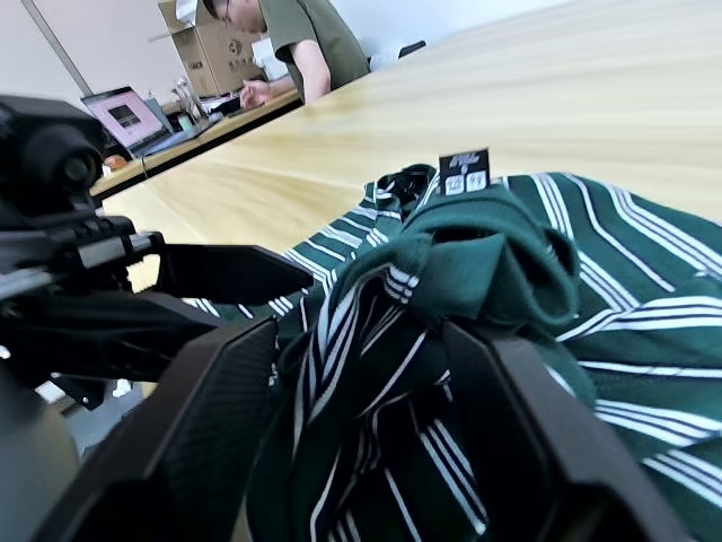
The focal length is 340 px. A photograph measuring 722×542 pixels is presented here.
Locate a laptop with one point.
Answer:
[125, 114]

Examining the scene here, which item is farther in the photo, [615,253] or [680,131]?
[680,131]

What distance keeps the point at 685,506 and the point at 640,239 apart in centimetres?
11.3

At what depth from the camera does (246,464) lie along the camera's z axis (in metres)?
0.081

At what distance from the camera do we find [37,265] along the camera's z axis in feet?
0.401

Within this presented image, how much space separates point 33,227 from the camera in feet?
0.400

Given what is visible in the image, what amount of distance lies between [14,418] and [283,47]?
1.210 m

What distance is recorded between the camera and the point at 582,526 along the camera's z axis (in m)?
0.050

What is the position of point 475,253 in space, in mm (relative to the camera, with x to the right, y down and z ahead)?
(30, -10, 91)

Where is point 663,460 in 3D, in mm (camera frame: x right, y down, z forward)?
(84, 47, 94)

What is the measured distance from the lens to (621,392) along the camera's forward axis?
11.3 cm

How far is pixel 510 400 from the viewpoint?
0.204 feet

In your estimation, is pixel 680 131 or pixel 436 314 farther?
pixel 680 131

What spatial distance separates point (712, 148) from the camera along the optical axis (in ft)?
0.660

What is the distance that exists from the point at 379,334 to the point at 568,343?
7.5 cm

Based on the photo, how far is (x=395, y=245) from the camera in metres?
0.100

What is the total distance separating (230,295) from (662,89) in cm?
37.0

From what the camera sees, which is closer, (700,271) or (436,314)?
(436,314)
